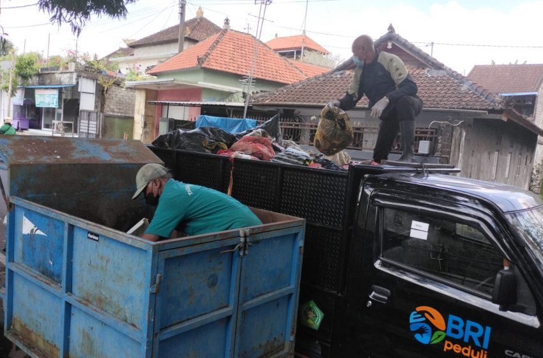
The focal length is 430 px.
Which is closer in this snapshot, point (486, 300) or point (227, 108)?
point (486, 300)

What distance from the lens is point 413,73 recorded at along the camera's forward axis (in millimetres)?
14891

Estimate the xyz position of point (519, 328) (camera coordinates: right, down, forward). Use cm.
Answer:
(129, 77, 222)

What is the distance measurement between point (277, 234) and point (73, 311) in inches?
54.9

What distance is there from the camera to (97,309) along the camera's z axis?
2.55m

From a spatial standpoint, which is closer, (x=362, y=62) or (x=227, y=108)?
(x=362, y=62)

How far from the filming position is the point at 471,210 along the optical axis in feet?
8.20

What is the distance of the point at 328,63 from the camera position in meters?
37.0

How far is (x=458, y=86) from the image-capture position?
42.8ft

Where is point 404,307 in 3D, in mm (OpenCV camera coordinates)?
(823, 800, 2660)

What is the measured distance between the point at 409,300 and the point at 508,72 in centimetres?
3476

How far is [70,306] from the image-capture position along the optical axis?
2742mm

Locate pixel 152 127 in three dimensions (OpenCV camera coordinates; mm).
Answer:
(-6373, -2751, 22906)

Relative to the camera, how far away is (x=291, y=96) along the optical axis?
1550 centimetres

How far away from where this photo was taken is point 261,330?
118 inches

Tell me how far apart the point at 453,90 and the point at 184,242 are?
12.4 metres

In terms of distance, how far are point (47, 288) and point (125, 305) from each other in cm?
89

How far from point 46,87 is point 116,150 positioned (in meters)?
28.1

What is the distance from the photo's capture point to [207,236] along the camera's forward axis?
96.6 inches

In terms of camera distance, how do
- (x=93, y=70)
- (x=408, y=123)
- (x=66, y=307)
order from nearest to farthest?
(x=66, y=307) → (x=408, y=123) → (x=93, y=70)

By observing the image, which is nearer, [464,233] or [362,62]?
[464,233]

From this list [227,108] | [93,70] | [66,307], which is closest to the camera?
[66,307]

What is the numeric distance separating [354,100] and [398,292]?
326cm
